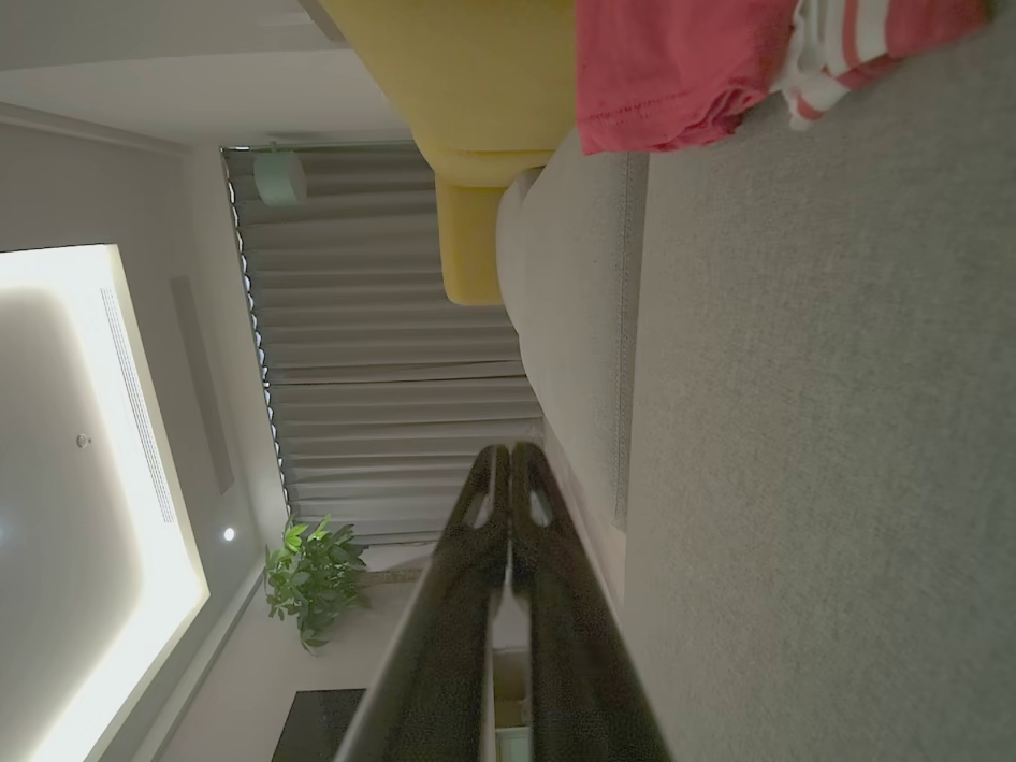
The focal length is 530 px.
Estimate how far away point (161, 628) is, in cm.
293.7
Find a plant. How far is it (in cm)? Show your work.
Location: (316, 566)
Edge pixels: (268, 588), (358, 581)
Size in pixels = √((358 - 268)² + (588 - 581)²) = 90 px
Actual size ≈ 55.6 cm
Depth = focal length × actual size / size in pixels = 530 × 55.6 / 90 = 327.4 cm
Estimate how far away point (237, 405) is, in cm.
378.2
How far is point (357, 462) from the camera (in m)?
4.02
